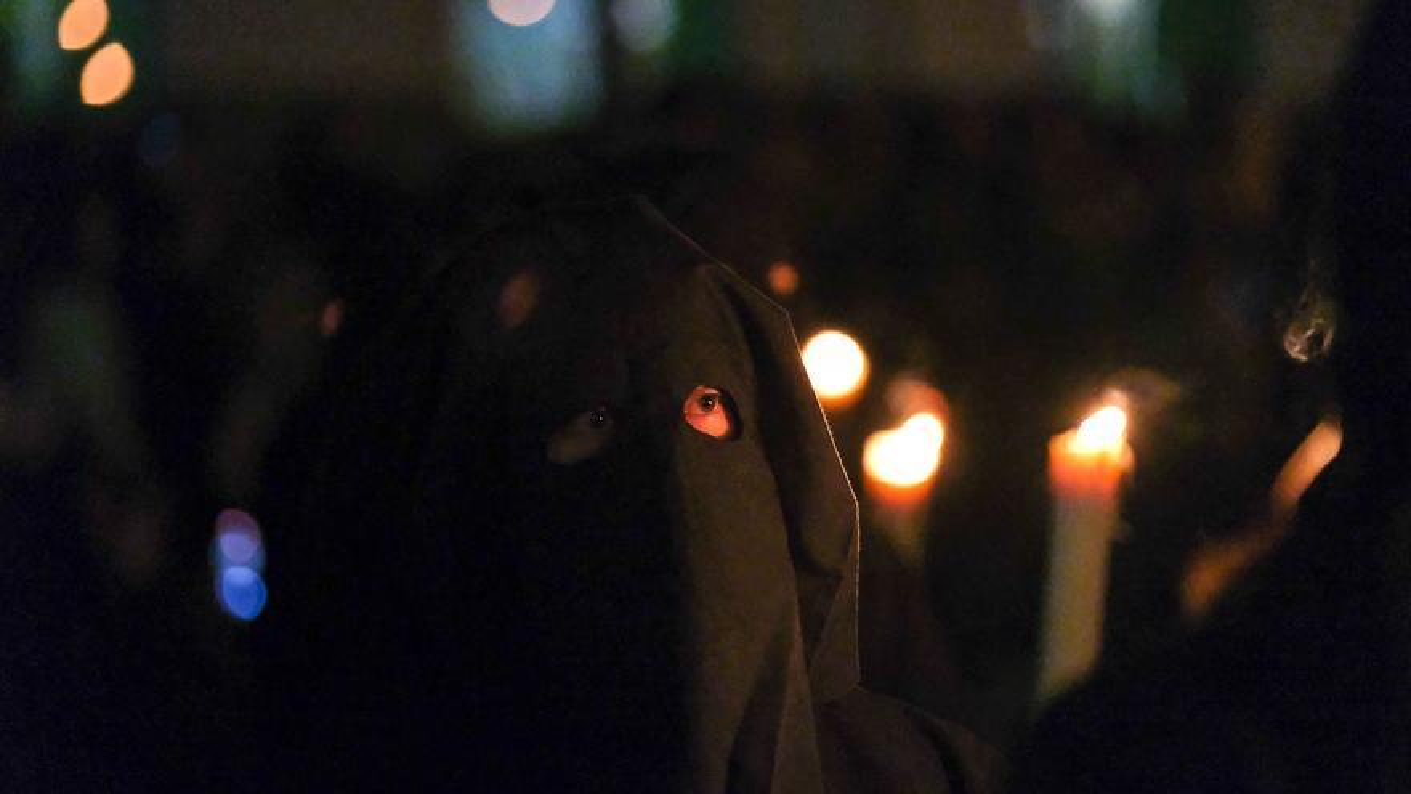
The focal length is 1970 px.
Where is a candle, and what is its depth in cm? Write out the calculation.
Position in the image: (1079, 544)
Edge pixels: (1057, 692), (1099, 409)
Span in the image = sqrt((1099 - 1057)^2 + (692 - 409)^2) = 286 px
Actual span ≈ 16.0 cm
Distance = focal length * actual span / span in the image = 1970 * 16.0 / 286 = 110.2 cm
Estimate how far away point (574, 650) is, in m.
0.85
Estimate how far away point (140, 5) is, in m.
0.99
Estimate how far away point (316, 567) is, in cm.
89.2
